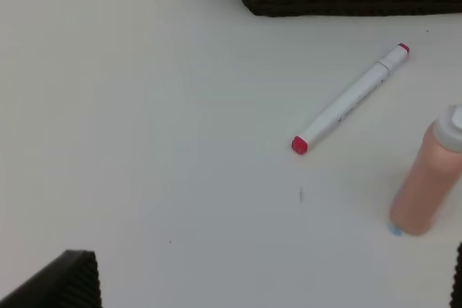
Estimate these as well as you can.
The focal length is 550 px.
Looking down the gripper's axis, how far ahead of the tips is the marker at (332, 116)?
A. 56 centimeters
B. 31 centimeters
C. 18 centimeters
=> B. 31 centimeters
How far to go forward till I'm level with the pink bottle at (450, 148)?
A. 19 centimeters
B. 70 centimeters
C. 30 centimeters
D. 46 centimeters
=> A. 19 centimeters
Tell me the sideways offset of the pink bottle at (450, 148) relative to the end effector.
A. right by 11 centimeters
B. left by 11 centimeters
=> A. right by 11 centimeters
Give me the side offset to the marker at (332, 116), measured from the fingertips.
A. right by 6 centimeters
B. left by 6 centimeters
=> A. right by 6 centimeters
